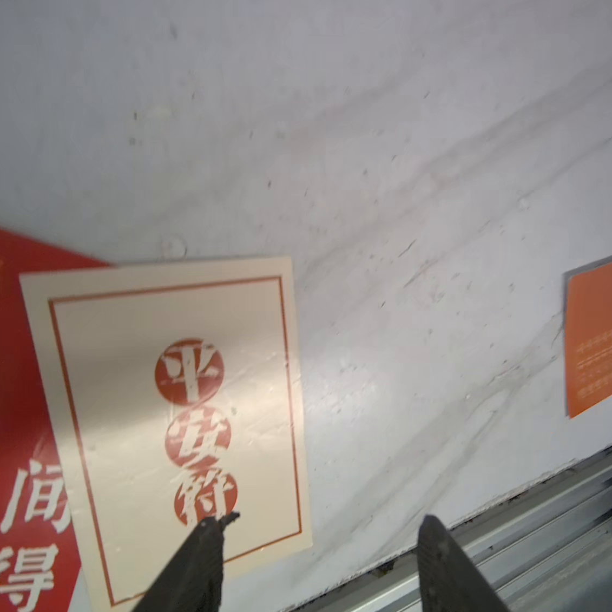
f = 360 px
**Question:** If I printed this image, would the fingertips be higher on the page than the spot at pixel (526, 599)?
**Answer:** yes

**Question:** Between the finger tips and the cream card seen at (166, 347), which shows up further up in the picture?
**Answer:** the cream card seen at (166, 347)

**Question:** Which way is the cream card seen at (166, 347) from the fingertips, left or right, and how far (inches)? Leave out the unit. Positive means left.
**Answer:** +2.3

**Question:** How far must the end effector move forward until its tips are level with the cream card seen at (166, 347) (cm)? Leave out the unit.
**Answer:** 6.6

